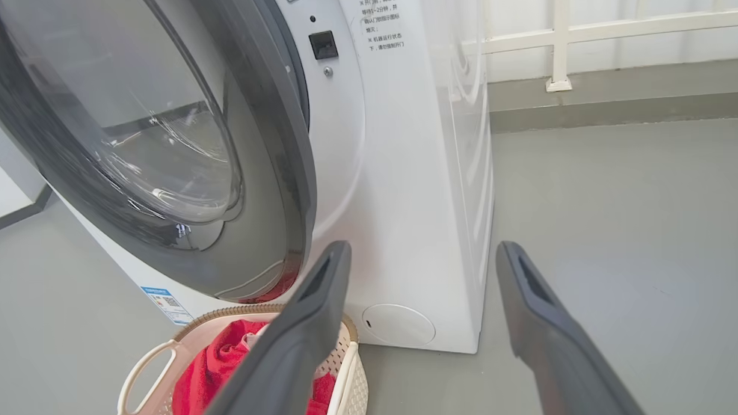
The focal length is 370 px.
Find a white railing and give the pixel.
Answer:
(680, 19)

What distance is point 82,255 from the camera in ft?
3.547

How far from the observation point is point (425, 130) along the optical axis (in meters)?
0.310

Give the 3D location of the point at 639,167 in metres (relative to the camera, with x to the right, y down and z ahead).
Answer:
(0.620, -0.091, 0.756)

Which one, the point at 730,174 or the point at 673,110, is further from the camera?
the point at 673,110

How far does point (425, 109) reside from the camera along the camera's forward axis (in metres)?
0.299

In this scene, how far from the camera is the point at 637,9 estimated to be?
85.5 centimetres

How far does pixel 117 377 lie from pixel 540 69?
48.80 inches

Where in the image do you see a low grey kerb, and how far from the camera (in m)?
(680, 92), 0.830 m

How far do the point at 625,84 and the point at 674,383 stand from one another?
2.834 feet

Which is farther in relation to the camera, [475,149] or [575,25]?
[575,25]

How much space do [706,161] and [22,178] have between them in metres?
2.028

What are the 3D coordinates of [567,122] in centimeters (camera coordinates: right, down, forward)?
(55.7, -23.7, 94.8)

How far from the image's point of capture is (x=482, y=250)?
1.757ft

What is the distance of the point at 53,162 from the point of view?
0.469 m

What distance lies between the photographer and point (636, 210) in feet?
2.150

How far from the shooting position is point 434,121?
0.303 metres

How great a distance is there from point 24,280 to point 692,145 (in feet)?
5.795

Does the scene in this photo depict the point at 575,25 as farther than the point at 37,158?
Yes
